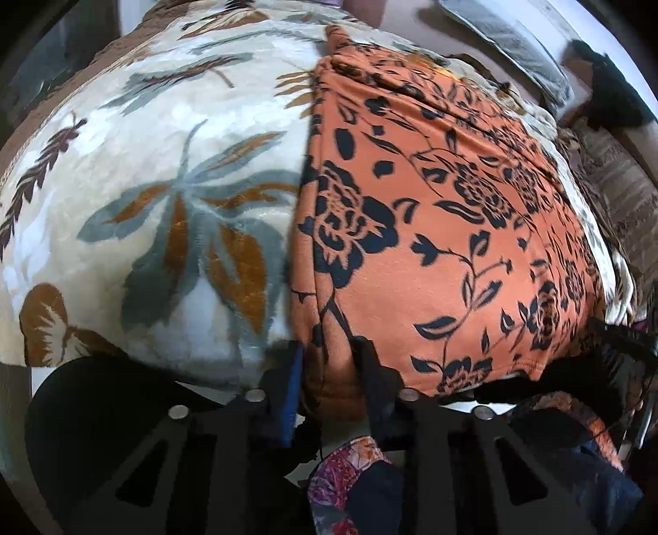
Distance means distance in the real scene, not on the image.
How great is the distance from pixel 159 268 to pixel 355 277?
0.336 feet

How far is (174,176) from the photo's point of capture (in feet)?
0.40

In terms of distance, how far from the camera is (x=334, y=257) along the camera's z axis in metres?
0.13

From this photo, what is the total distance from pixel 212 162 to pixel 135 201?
5.3 centimetres

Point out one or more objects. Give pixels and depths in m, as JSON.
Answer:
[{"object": "plush cream blanket", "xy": [172, 173], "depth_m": 0.121}, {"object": "orange garment", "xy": [444, 230], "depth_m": 0.153}]

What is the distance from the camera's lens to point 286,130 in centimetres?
14.7

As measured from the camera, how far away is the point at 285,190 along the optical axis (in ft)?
0.42

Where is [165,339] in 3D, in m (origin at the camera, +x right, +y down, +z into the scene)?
(-0.085, 0.030, 0.110)

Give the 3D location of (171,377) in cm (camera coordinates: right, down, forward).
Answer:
(-8.8, 5.3, 11.4)

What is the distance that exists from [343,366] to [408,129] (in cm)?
19.9

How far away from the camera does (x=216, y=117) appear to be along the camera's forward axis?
0.14 meters

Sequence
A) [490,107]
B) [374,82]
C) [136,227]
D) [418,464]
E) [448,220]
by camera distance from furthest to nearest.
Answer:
[490,107], [374,82], [448,220], [136,227], [418,464]

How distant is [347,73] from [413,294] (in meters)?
0.21

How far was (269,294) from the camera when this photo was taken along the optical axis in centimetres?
11.8

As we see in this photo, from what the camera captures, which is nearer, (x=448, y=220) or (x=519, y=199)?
(x=448, y=220)

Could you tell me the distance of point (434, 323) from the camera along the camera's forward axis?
142mm

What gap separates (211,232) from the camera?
0.384 feet

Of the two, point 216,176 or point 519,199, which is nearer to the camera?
point 216,176
